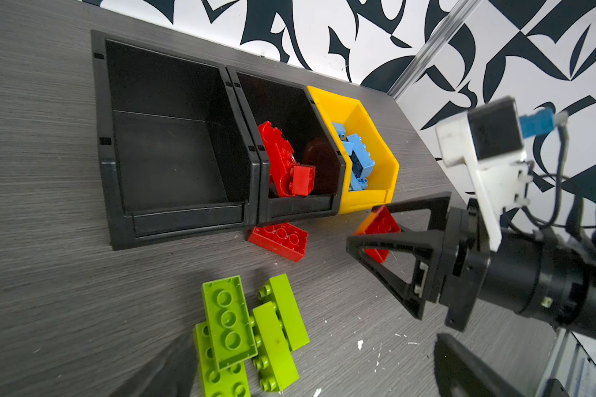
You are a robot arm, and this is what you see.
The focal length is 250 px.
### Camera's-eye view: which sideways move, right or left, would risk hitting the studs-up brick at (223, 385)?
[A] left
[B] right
[A] left

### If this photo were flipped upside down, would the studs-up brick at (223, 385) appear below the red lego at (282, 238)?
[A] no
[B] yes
[A] no

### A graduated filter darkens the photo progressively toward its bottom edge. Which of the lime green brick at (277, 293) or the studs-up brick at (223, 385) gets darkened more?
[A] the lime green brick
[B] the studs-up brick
[B] the studs-up brick

